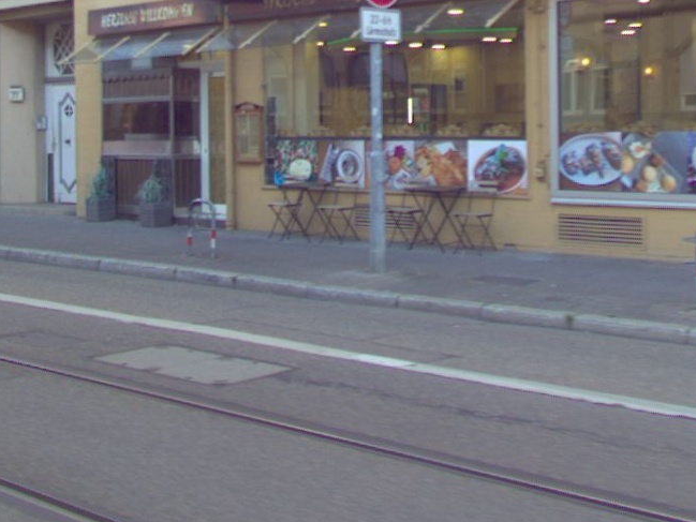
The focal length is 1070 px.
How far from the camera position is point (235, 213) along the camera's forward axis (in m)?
15.1

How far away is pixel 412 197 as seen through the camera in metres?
13.1

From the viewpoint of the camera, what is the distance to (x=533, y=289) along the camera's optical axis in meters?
9.84

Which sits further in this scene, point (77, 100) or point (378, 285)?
point (77, 100)

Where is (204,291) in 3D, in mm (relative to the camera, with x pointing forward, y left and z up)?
(10923, 1462, -280)

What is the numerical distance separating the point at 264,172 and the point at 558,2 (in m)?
4.96

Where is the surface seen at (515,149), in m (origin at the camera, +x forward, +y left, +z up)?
(12.13, -1.89, 1.24)

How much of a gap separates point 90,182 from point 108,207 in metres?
0.74

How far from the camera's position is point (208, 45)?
1602cm

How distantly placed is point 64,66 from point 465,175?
9.42 meters

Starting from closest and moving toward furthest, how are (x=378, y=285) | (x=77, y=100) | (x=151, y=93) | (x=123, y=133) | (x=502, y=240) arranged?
(x=378, y=285) → (x=502, y=240) → (x=151, y=93) → (x=123, y=133) → (x=77, y=100)

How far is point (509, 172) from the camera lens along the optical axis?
40.0 feet

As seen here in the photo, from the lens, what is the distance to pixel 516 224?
1222 cm

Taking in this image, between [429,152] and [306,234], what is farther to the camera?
[306,234]

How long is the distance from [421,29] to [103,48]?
6.74 m

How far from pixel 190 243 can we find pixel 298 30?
309 cm

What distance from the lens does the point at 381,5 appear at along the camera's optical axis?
513 inches

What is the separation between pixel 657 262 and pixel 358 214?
4080 millimetres

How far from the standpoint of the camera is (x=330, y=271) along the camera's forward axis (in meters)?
11.3

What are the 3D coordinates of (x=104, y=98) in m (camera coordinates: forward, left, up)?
(16.98, 3.94, 2.54)

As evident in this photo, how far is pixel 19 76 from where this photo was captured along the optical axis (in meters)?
19.2

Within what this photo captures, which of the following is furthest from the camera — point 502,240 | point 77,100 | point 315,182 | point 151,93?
point 77,100

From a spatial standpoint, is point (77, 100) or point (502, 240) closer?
point (502, 240)
